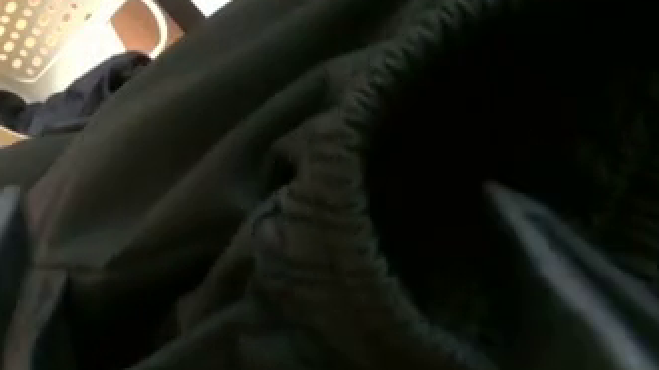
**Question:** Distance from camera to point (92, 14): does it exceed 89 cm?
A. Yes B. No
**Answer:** A

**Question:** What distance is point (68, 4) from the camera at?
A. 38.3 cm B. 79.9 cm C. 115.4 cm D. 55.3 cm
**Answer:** C

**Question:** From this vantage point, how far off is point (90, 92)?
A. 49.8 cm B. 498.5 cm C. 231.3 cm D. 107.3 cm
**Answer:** D

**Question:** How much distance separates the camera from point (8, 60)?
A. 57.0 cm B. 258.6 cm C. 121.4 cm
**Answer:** C

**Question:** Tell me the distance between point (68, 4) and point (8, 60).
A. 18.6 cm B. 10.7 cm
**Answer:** A

